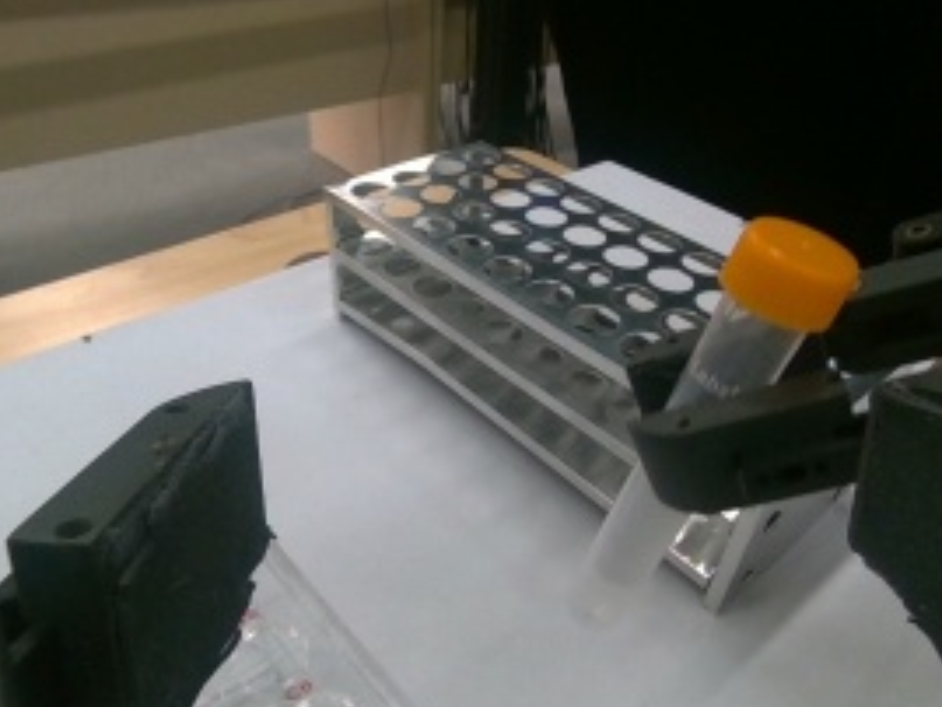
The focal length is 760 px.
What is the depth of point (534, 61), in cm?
145.7
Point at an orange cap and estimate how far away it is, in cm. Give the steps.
Location: (793, 271)
Edge pixels: (737, 247), (843, 300)
Apparent size = sqrt((843 - 737)^2 + (300 - 247)^2) = 119 px
Physical size: about 2.0 cm
Distance = focal length * physical size / apparent size = 760 * 2.0 / 119 = 12.8 cm
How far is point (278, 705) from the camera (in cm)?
16.4
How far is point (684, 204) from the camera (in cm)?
53.6
